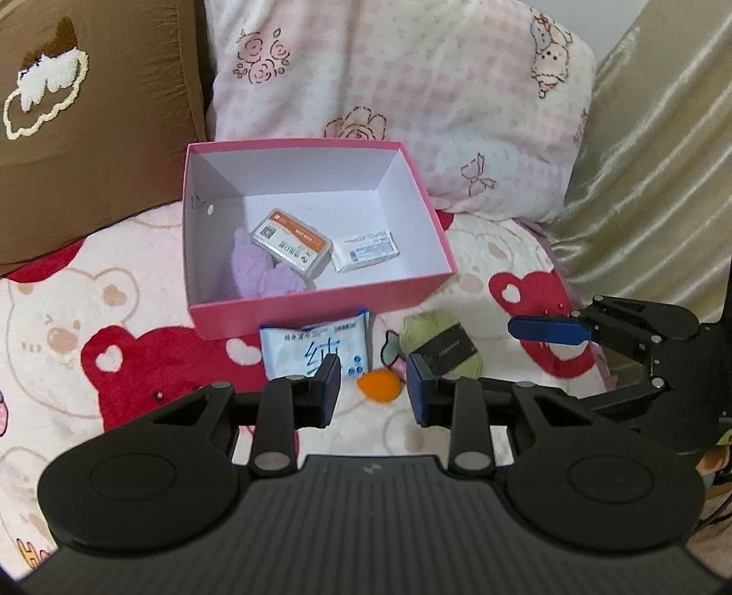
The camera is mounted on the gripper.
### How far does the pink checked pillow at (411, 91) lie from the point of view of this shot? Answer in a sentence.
Measured from the camera, the pink checked pillow at (411, 91) is 40.6 cm away.

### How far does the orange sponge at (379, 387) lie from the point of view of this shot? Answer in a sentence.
Measured from the camera, the orange sponge at (379, 387) is 37.0 cm away.

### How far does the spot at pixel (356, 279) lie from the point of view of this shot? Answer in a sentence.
Measured from the camera, the spot at pixel (356, 279) is 45.1 cm away.

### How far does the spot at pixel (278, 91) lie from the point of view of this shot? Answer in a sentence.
Measured from the camera, the spot at pixel (278, 91) is 35.6 cm away.

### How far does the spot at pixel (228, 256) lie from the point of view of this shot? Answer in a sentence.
Measured from the camera, the spot at pixel (228, 256) is 40.7 cm away.

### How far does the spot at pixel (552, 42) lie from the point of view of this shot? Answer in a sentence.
Measured from the camera, the spot at pixel (552, 42) is 38.2 cm away.

